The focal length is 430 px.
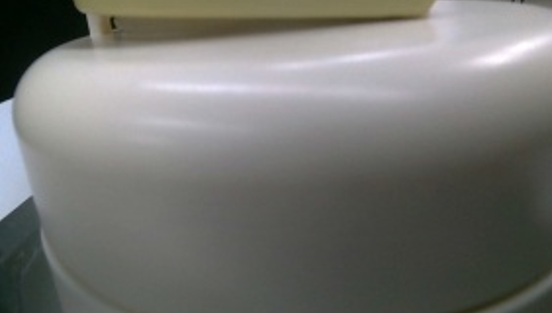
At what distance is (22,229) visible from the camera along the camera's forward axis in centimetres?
6.4

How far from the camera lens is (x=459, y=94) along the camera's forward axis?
43 mm

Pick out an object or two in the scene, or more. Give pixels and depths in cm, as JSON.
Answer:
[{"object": "lid", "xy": [314, 167], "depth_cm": 4.1}]

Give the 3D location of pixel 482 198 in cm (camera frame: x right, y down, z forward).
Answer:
(2.1, 0.4, 4.4)

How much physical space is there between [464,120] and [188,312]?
35 mm

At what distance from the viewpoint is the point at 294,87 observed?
0.042 m

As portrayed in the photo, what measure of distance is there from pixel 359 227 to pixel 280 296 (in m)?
0.011

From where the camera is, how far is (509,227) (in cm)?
4.7

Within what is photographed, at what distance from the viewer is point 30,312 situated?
0.061 meters

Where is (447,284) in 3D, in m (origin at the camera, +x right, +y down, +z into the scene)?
(0.018, 0.014, 0.047)

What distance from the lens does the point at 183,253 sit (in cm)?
4.4

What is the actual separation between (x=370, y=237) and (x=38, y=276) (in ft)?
0.167

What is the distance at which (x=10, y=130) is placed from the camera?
1.139 ft

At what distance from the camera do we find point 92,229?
0.155ft
